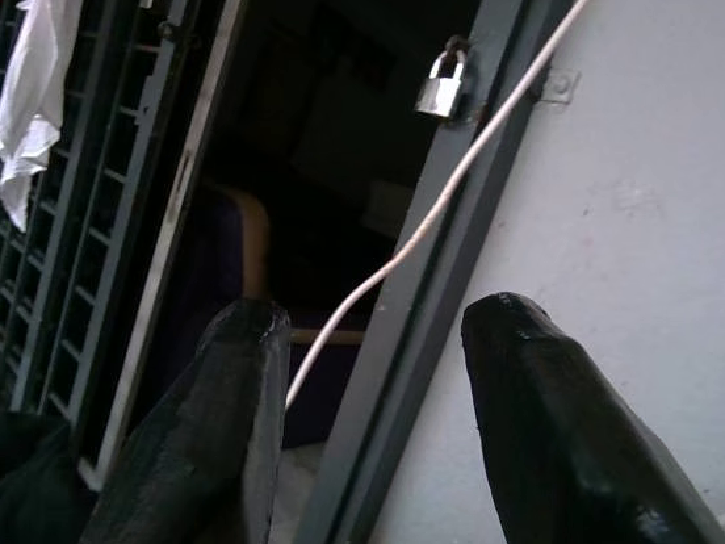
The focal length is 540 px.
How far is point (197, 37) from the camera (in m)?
1.145
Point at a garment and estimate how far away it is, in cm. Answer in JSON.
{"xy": [30, 108], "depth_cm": 117.2}
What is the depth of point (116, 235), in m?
1.127
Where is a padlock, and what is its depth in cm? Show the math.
Location: (441, 91)
Edge pixels: (429, 77), (460, 88)
Apparent size = √((460 - 429)² + (88 - 77)²) = 33 px
Real size ≈ 3.8 cm
Distance = focal length · real size / apparent size = 540 · 3.8 / 33 = 62.2 cm
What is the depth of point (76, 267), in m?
1.204
